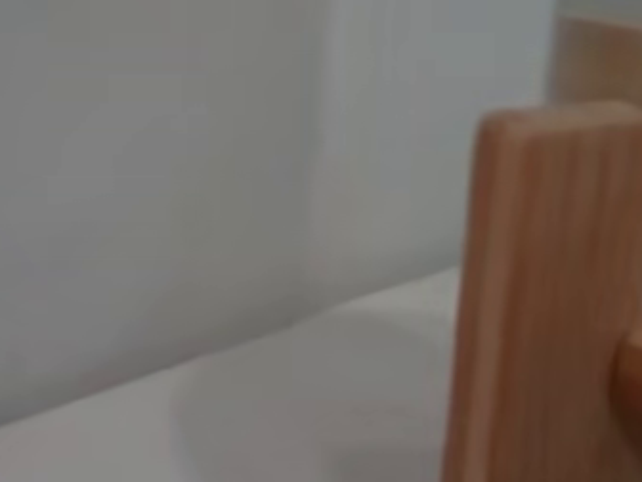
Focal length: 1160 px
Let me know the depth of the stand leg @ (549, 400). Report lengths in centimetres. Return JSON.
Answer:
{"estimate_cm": 21}
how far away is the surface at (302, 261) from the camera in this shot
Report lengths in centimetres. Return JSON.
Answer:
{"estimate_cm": 47}
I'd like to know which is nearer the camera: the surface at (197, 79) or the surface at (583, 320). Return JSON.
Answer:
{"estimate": "surface at (583, 320)"}
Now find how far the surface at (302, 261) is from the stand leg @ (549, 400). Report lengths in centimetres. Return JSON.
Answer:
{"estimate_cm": 27}
